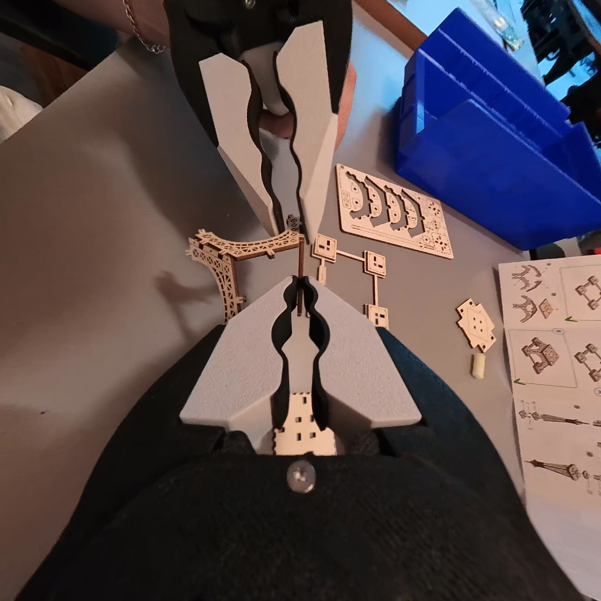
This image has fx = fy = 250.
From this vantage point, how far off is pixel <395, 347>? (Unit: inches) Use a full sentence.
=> From the lens, pixel <395, 347> is about 3 in away.
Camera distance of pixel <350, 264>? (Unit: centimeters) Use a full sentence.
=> The camera is separated from pixel <350, 264> by 25 cm.
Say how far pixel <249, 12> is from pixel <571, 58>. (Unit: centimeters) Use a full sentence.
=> A straight line from pixel <249, 12> to pixel <571, 58> would be 361 cm long.
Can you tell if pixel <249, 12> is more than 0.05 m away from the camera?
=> Yep
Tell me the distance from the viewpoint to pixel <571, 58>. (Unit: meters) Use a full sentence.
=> Relative to the camera, pixel <571, 58> sits at a depth of 2.13 m.
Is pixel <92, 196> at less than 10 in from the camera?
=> Yep
